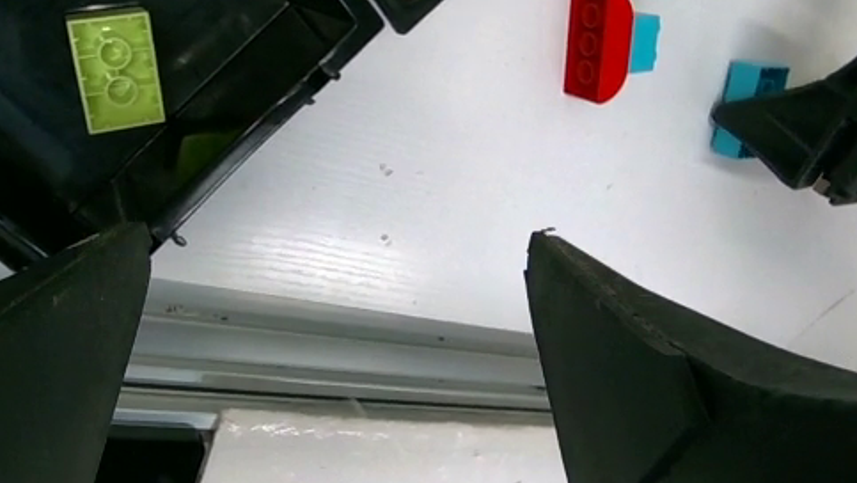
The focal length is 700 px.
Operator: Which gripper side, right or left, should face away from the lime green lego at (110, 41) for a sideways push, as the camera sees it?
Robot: right
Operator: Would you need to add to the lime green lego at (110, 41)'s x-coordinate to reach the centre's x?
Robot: yes
